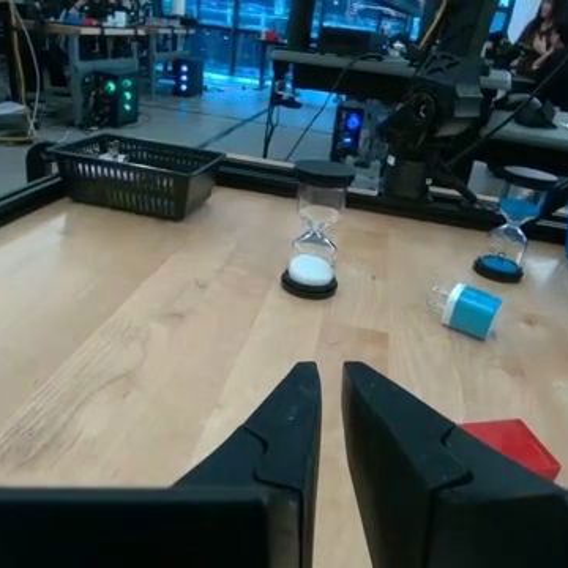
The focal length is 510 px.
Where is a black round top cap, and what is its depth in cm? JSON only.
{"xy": [317, 172], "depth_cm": 36.7}
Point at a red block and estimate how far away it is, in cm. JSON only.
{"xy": [507, 434], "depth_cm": 25.9}
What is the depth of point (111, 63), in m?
4.329
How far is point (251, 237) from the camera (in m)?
0.502
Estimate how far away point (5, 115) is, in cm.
367.7
